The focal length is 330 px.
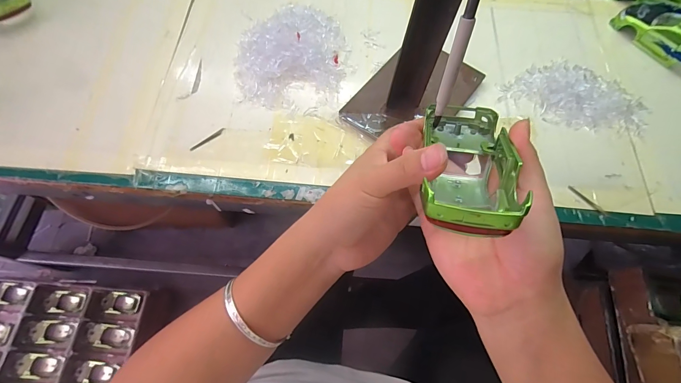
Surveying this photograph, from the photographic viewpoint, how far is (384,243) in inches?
9.66

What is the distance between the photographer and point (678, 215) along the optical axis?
0.332 metres

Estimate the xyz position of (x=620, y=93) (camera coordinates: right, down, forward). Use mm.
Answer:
(326, -114, 381)

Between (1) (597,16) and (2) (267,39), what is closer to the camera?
(2) (267,39)

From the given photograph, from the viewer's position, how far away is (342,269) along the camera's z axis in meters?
0.229

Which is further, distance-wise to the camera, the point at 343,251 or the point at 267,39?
the point at 267,39

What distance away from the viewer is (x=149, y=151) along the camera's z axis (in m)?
0.331

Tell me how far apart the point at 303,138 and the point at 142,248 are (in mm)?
988

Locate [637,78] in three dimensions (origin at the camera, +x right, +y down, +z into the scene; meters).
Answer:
(0.359, -0.137, 0.396)

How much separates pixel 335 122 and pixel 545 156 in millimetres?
229

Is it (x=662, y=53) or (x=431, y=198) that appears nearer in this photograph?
(x=431, y=198)

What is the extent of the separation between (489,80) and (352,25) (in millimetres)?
179

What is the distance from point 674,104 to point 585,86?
110mm

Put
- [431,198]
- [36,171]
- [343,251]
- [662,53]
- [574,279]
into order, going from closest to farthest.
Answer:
[431,198] → [343,251] → [36,171] → [662,53] → [574,279]

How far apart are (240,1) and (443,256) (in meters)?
0.389

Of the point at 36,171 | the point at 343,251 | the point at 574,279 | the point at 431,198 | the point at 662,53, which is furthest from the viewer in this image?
the point at 574,279

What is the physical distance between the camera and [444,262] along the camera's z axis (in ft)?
0.675

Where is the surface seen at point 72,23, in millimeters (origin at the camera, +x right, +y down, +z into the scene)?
(-304, -190, 372)

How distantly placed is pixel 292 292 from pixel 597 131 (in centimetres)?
37.1

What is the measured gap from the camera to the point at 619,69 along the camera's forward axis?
1.315 ft

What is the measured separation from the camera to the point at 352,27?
40.7 cm

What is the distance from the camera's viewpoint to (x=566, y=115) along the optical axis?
0.367 m

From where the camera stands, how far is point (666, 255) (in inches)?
29.42
